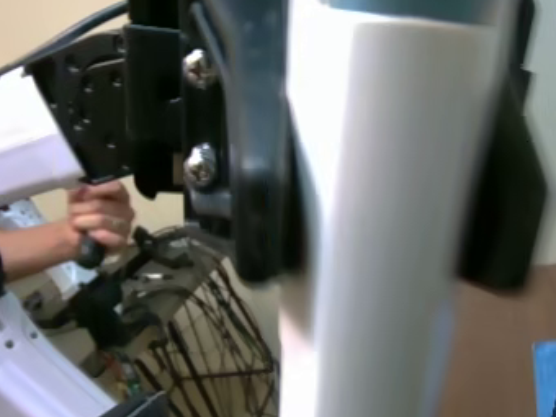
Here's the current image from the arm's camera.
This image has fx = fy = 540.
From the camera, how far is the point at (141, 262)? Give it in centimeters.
About 141.2 centimeters.

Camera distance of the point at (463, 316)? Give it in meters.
Maybe 0.757 meters.

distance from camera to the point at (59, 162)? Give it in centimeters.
That's 28.2 centimeters.

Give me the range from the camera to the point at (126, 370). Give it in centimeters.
Maybe 111.8 centimeters.

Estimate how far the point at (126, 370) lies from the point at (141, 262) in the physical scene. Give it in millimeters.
I'd say 350 millimeters.

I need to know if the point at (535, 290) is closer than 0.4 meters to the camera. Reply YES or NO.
NO

